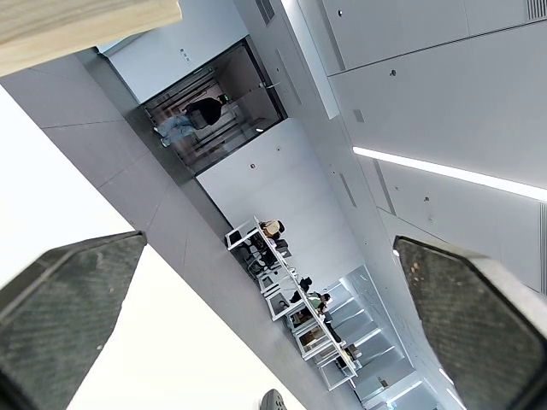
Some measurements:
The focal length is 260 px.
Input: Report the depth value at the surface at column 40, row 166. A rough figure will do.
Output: roughly 0.3m
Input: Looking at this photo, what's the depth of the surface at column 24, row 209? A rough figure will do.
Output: roughly 0.3m
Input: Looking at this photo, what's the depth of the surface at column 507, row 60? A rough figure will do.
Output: roughly 1.3m
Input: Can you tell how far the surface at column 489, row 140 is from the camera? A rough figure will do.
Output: roughly 1.6m
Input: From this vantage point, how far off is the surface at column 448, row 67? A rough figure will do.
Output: roughly 1.6m
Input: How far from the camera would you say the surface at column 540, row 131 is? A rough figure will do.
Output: roughly 1.3m
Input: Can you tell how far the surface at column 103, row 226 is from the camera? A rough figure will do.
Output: roughly 0.4m
